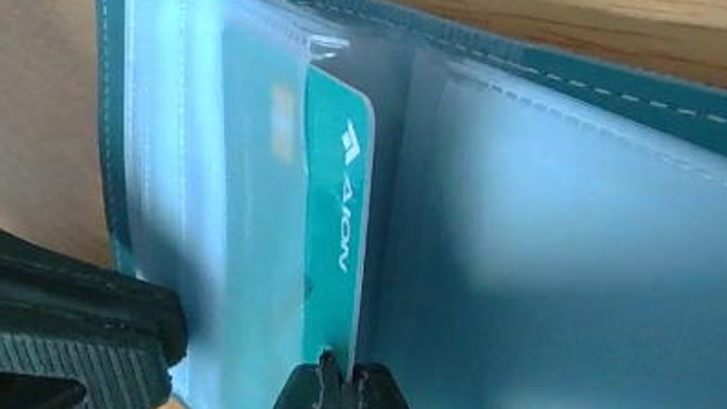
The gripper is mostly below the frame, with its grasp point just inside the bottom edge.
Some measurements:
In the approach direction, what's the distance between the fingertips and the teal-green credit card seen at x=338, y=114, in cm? about 1.3 cm
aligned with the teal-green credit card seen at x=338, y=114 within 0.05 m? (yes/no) yes
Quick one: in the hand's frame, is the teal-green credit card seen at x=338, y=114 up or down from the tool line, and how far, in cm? up: 3.6 cm
